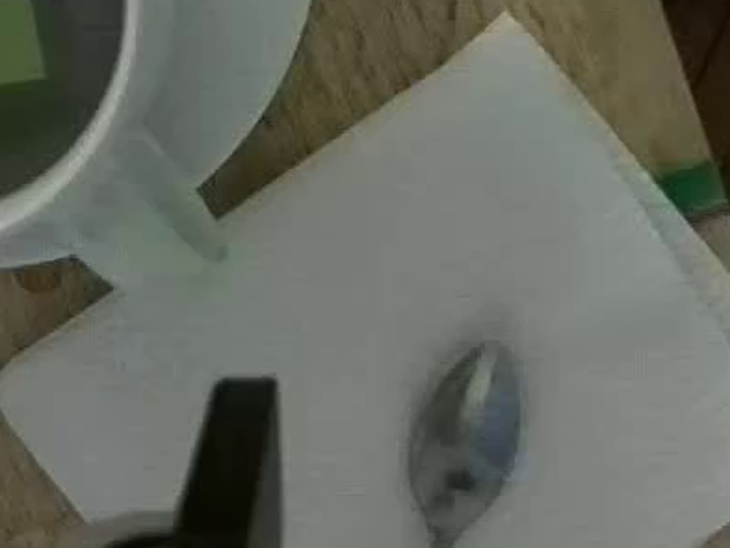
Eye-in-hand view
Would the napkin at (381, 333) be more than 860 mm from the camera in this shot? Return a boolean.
false
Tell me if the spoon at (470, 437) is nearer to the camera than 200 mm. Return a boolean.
false
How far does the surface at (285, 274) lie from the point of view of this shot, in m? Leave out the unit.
0.352
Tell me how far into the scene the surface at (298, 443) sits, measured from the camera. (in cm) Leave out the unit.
35.9
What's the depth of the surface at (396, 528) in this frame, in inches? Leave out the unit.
14.3
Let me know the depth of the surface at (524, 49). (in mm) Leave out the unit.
343
